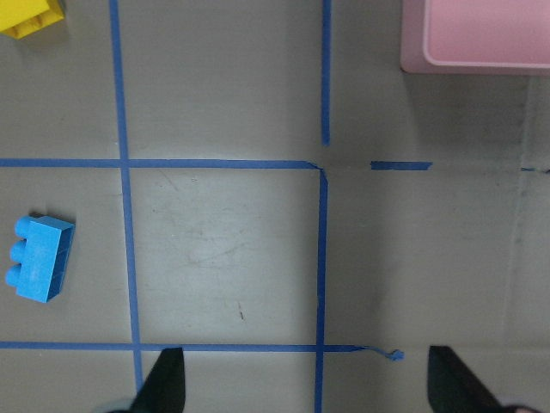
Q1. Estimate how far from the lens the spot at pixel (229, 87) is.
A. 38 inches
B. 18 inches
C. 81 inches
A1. B

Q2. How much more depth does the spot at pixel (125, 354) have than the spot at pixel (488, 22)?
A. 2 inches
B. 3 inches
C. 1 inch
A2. B

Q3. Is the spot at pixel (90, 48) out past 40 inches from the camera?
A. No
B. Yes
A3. A

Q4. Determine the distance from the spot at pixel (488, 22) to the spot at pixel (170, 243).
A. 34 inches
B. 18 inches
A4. B

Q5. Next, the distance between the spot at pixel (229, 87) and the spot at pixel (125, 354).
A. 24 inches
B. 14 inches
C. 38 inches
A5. B

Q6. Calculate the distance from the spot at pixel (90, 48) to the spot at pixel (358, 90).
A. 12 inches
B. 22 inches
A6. A

